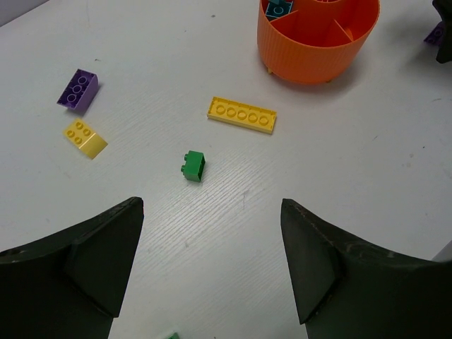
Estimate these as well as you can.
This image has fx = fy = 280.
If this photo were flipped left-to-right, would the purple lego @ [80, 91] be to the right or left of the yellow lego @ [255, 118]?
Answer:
Right.
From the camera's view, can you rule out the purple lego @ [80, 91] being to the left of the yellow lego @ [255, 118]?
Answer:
No.
